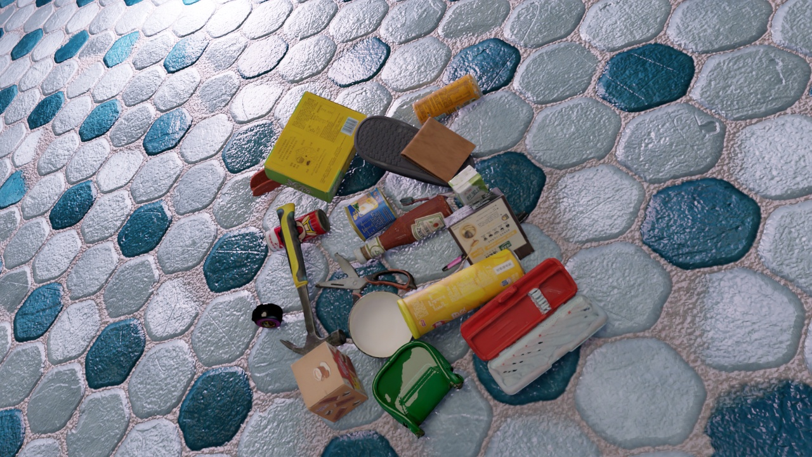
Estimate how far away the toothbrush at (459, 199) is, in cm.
115.9
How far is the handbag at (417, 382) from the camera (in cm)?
95.6
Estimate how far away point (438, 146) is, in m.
1.140
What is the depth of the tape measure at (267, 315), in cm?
116.2
